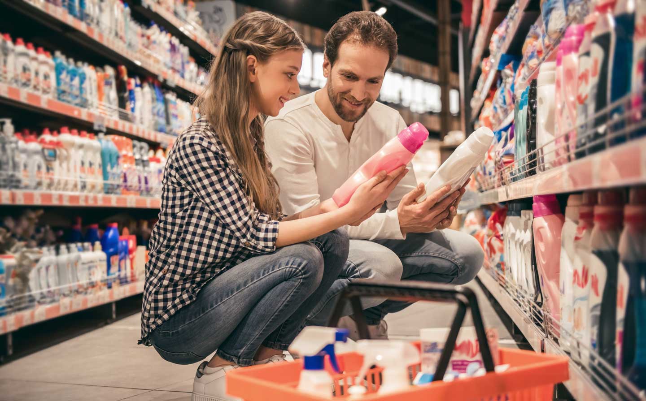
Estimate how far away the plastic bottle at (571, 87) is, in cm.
110.4
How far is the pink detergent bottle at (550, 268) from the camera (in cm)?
146.8
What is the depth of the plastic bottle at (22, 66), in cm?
259.6
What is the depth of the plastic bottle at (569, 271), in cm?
122.9
